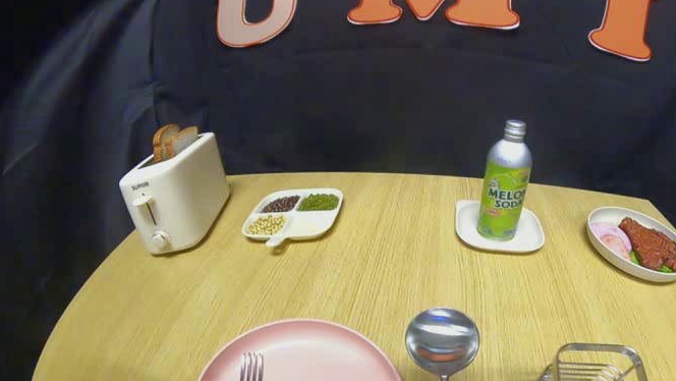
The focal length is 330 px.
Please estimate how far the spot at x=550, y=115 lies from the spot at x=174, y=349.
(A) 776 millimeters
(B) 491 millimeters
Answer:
(A)
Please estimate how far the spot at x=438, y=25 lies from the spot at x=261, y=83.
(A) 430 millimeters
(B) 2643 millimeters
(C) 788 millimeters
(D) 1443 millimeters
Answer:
(A)
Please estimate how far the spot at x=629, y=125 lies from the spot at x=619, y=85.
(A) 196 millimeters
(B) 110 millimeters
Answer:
(B)
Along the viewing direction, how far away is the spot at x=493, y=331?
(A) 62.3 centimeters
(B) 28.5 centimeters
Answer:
(B)
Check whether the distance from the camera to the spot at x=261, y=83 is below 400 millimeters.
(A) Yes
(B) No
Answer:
(B)
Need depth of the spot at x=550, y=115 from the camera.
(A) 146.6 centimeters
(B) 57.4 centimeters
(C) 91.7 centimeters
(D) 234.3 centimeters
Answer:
(B)
